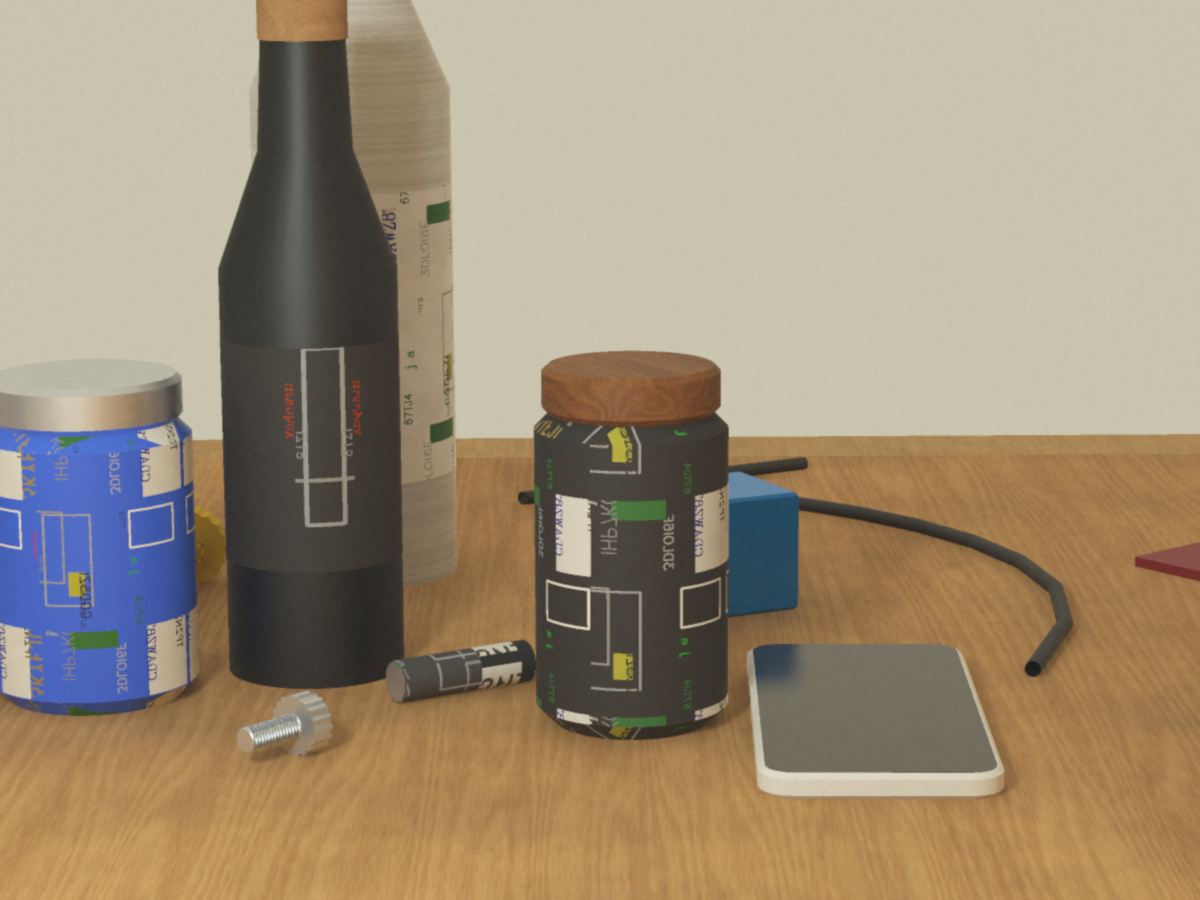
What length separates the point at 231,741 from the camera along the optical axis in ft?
3.20

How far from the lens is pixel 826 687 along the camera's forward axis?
3.295 ft

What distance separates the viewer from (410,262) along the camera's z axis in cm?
115.5

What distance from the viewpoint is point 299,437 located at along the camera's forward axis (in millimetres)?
1019

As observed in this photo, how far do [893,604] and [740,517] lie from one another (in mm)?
71

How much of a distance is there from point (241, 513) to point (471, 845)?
7.93 inches

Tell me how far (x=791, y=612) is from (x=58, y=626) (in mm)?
281

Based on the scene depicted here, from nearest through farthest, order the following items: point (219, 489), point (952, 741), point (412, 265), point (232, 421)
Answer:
point (952, 741)
point (232, 421)
point (412, 265)
point (219, 489)

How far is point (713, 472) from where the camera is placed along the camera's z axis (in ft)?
3.17

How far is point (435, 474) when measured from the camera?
117.9 centimetres

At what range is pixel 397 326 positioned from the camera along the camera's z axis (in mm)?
1040

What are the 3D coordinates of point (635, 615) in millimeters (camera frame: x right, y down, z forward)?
(11, 51, 962)

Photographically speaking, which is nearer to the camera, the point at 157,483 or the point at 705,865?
the point at 705,865

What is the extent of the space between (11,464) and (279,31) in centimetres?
16.5

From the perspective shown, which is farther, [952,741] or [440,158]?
[440,158]

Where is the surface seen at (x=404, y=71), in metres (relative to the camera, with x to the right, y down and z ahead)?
(-0.072, -0.140, 1.145)

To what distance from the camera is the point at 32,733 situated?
38.84 inches
